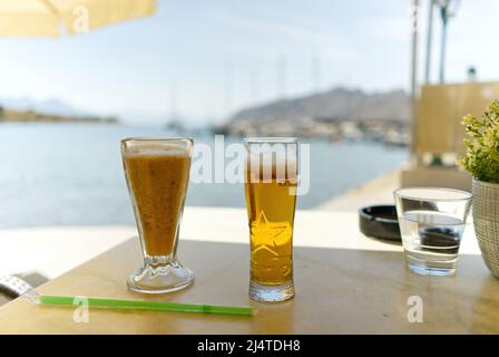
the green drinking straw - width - 7mm
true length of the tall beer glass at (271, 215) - 157mm
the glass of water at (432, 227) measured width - 97mm
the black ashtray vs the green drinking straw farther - The black ashtray
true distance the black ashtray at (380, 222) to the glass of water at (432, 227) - 142mm
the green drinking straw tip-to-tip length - 207mm
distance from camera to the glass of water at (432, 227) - 659mm
